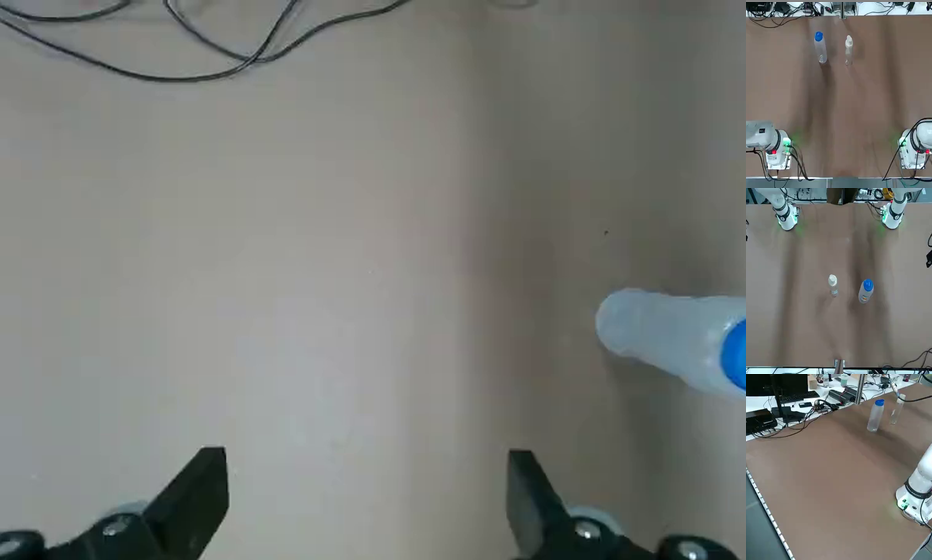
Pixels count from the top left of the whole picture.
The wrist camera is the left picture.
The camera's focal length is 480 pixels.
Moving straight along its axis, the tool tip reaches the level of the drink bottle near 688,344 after 26.8 cm.
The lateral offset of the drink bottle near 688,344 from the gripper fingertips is 26.4 cm right.
